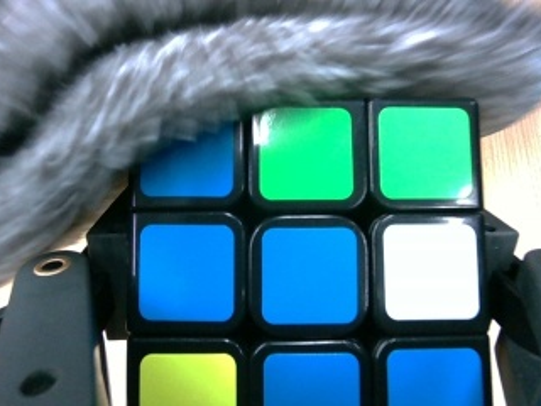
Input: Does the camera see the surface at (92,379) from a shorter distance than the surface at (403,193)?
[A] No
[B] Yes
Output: [B] Yes
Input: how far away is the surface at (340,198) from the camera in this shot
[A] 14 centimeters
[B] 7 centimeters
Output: [B] 7 centimeters
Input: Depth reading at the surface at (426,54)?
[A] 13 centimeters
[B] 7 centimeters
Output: [B] 7 centimeters
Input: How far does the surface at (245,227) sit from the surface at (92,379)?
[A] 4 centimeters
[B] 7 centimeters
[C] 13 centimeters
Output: [A] 4 centimeters
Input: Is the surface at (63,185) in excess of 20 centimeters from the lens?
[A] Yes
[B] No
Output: [B] No
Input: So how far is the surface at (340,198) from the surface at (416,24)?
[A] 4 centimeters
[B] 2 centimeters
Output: [A] 4 centimeters
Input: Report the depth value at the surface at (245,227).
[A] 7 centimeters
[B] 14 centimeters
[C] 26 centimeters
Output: [A] 7 centimeters
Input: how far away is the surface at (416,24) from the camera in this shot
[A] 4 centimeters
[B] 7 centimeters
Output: [B] 7 centimeters
